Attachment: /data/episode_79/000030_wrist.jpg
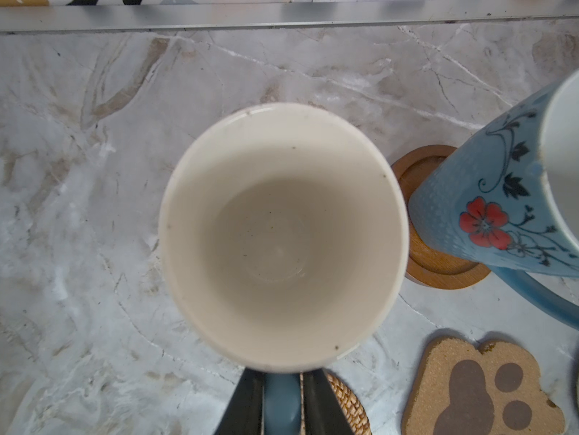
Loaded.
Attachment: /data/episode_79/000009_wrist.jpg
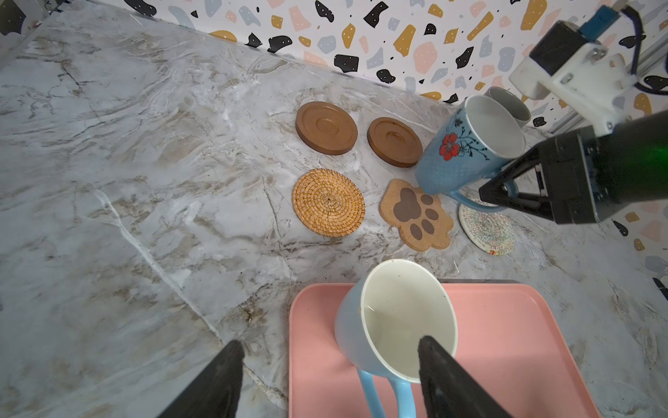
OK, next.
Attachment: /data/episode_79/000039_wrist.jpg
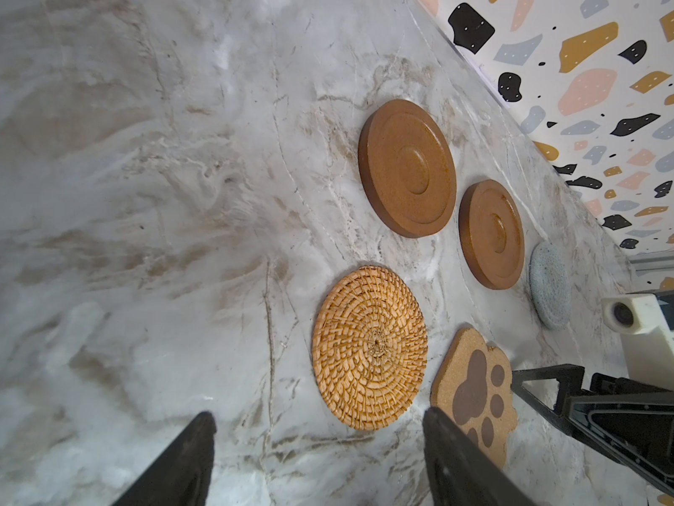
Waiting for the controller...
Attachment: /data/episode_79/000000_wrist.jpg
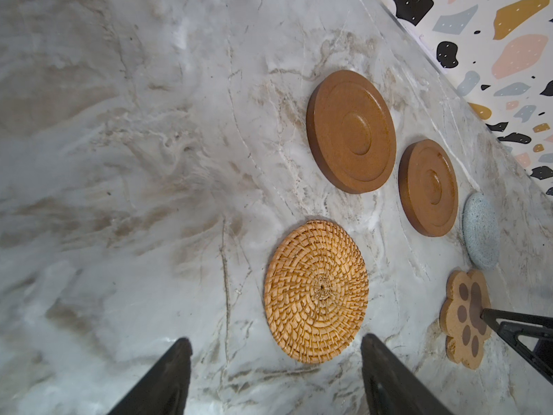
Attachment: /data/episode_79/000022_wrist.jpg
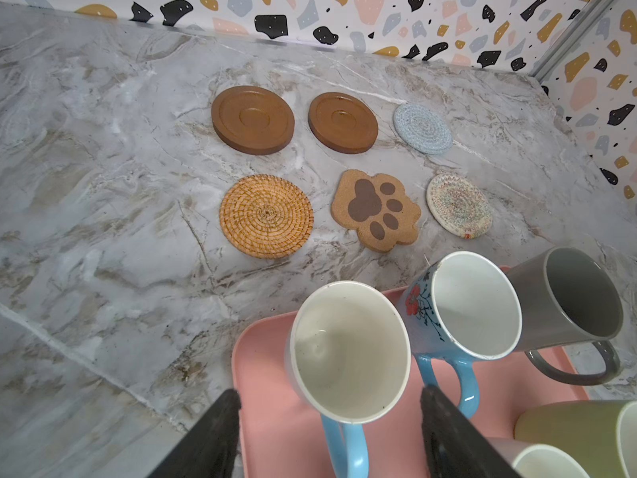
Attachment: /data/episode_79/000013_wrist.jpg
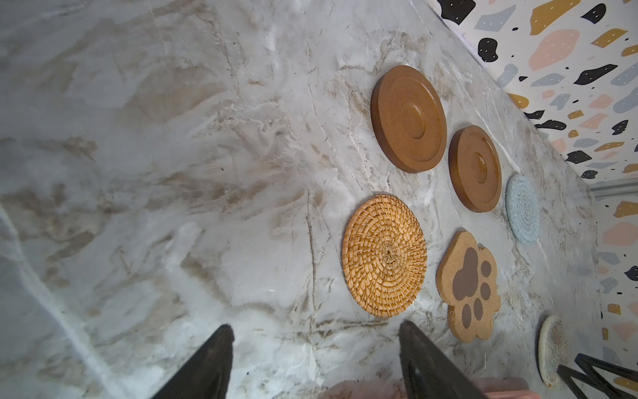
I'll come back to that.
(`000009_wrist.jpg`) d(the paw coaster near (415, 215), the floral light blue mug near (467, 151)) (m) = 0.131
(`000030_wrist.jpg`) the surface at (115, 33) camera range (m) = 0.191
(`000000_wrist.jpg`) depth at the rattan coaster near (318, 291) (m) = 0.187
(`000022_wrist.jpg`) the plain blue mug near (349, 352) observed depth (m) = 0.248
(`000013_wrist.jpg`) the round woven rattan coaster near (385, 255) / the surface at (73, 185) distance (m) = 0.221
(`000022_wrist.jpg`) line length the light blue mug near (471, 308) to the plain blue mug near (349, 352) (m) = 0.120
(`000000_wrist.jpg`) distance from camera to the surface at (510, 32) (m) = 0.316
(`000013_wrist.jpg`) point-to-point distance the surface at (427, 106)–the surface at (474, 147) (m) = 0.099
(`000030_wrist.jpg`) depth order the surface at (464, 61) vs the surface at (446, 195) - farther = surface at (464, 61)
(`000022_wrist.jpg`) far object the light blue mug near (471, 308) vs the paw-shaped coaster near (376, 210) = paw-shaped coaster
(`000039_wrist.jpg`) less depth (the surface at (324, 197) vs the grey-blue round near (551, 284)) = surface at (324, 197)
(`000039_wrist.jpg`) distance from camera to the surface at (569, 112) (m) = 0.421
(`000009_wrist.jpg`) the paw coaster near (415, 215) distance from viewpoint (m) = 0.363
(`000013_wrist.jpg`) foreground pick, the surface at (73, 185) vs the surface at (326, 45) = surface at (73, 185)
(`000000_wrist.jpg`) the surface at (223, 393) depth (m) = 0.148
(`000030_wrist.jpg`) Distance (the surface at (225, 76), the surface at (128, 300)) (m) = 0.174
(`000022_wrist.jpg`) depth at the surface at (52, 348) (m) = 0.226
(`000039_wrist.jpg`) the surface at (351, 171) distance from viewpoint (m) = 0.218
